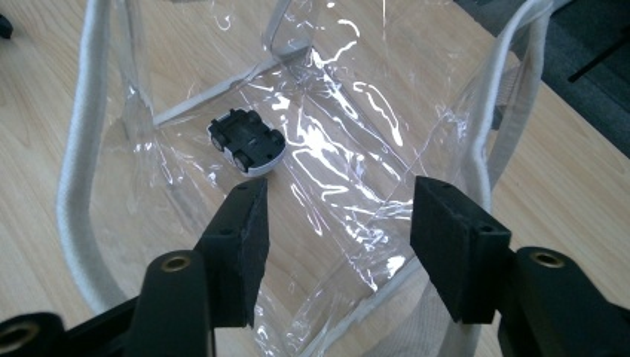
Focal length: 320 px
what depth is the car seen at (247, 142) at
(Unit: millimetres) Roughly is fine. 257
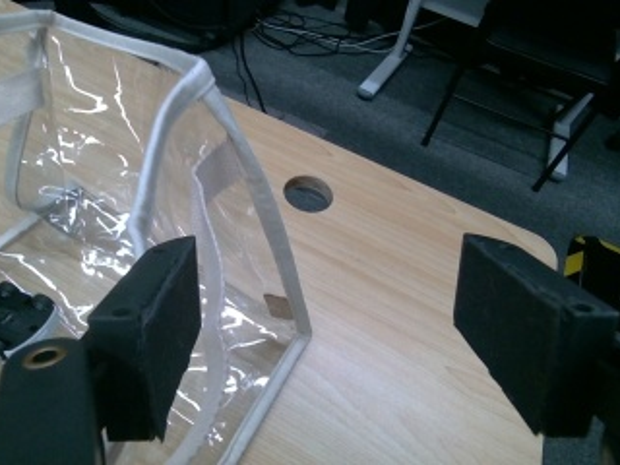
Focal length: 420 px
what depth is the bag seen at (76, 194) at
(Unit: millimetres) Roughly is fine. 357
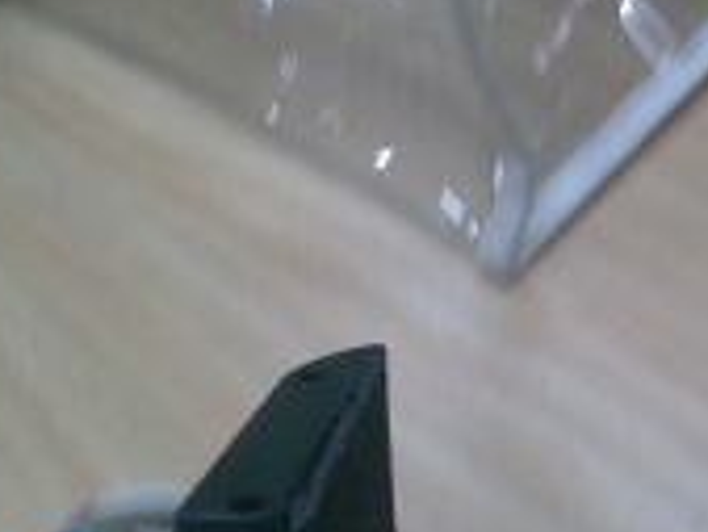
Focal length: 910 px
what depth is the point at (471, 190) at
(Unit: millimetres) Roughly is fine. 242
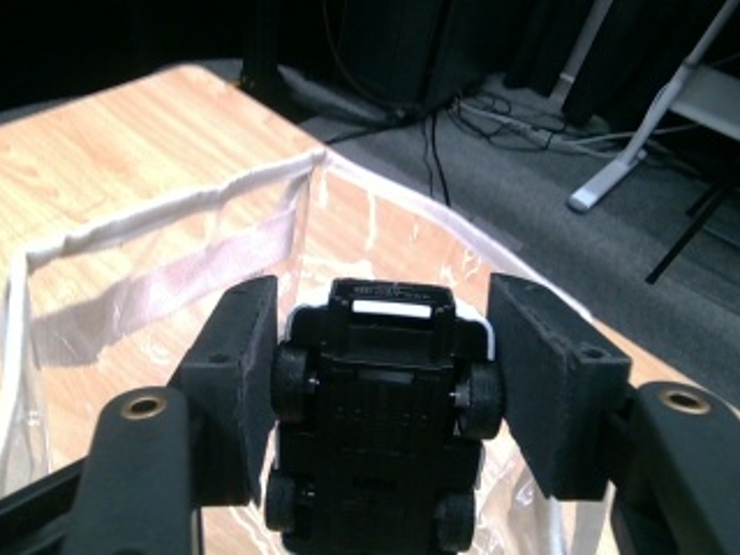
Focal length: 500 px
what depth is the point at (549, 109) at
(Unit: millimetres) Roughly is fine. 1977
